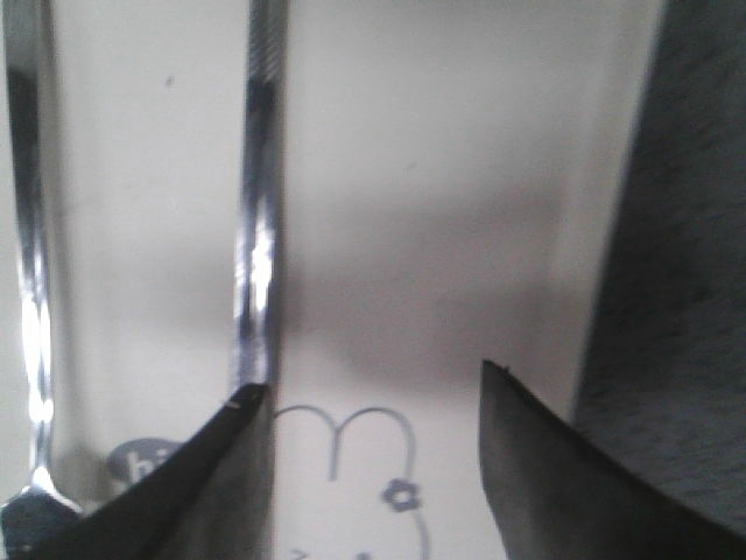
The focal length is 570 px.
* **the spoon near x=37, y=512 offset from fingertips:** 9.2 centimeters to the left, 4.5 centimeters down and 2.3 centimeters forward
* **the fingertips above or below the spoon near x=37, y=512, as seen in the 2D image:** above
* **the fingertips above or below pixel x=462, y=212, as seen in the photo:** below
